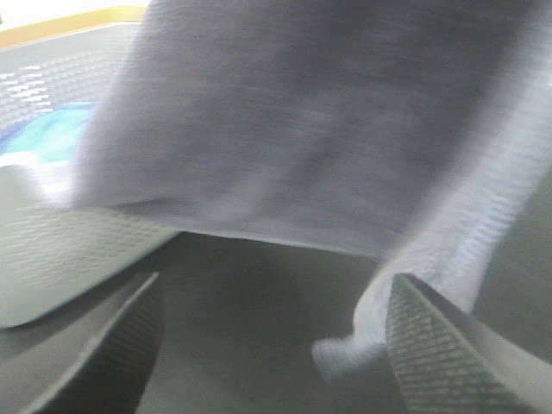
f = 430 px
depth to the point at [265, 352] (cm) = 39.8
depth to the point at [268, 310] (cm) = 43.1
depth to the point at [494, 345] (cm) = 8.2
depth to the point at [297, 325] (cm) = 41.9
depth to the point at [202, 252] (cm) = 48.2
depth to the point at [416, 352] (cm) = 10.2
